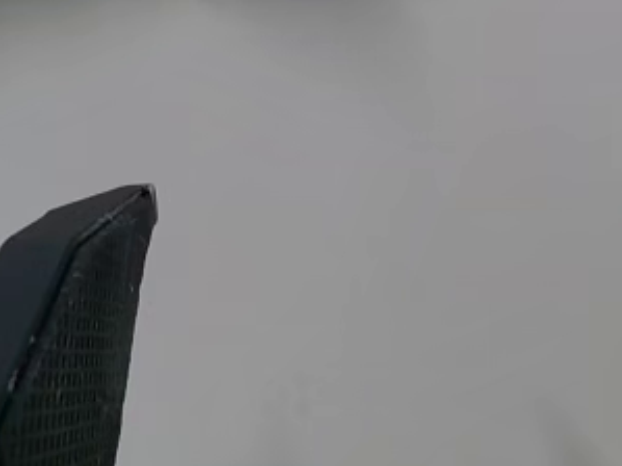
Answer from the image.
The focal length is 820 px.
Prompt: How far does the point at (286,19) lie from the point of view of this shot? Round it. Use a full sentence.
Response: The point at (286,19) appears at a camera distance of 30 centimeters.

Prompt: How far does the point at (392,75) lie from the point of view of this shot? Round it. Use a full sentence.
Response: The point at (392,75) appears at a camera distance of 29 centimeters.

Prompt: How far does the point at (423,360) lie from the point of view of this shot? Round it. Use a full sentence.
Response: The point at (423,360) appears at a camera distance of 22 centimeters.

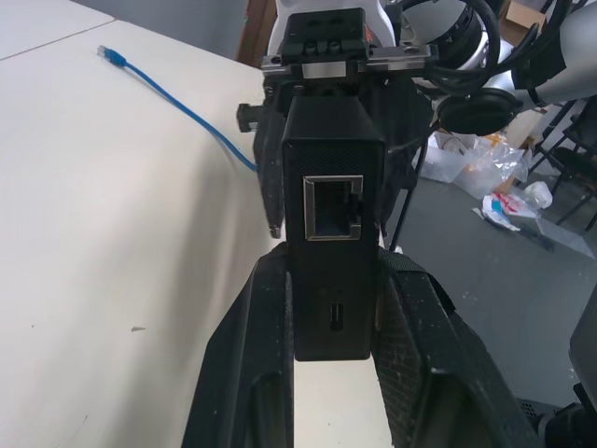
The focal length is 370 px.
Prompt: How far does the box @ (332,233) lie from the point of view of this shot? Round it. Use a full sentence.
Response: The box @ (332,233) appears at a camera distance of 8 centimeters.

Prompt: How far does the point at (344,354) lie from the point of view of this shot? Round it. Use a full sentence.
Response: The point at (344,354) appears at a camera distance of 9 centimeters.

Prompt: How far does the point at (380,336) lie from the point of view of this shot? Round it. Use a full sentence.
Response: The point at (380,336) appears at a camera distance of 8 centimeters.

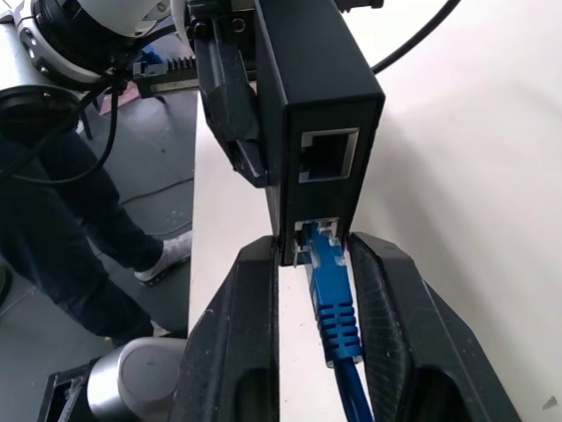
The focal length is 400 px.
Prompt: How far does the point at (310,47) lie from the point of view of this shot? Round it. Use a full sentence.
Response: The point at (310,47) appears at a camera distance of 9 centimeters.

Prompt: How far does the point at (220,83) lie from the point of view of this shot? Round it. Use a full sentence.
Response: The point at (220,83) appears at a camera distance of 11 centimeters.

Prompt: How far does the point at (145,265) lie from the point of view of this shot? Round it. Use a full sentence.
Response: The point at (145,265) appears at a camera distance of 112 centimeters.

